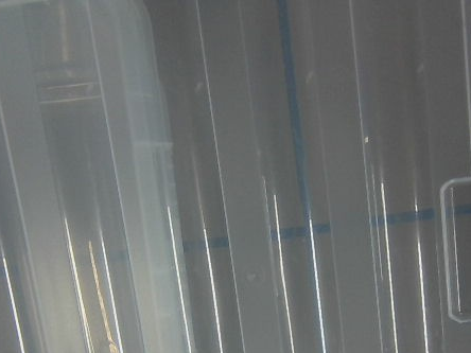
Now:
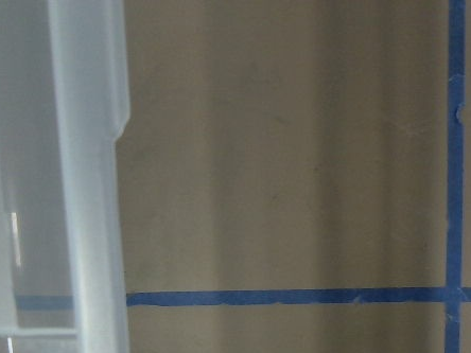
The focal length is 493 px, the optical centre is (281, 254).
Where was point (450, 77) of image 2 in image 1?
out of view
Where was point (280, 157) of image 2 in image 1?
[432, 115]
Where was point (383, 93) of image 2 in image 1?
out of view
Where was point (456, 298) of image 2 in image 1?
out of view
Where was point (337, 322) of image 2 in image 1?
out of view
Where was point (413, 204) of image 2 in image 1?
out of view
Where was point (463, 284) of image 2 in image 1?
out of view
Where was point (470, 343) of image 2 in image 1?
out of view
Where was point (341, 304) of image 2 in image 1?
out of view
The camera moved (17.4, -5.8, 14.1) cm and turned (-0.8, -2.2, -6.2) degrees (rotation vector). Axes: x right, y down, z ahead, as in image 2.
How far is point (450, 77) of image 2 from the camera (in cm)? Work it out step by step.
Same point in image 1: out of view, so can't triangulate
Depth by eye ≈ 30.0 cm
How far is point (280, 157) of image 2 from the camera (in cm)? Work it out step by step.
Same point in image 1: (432, 115)
Lens distortion: small
Corrected for the turn = (432, 115) rotated by (0.8, 2.2, 6.2) degrees = (468, 124)
Disparity in x = 468 - 280 = 188 px
Pixels from centre = 468 - 281 = 187 px
Depth = (focal length × move right - pixels from centre × move ahead) / disparity = (493 × 17.4 - 187 × 14.1) / 188 = (8578.2 - 2636.7) / 188 = 5941.5 / 188 = 31.6 cm
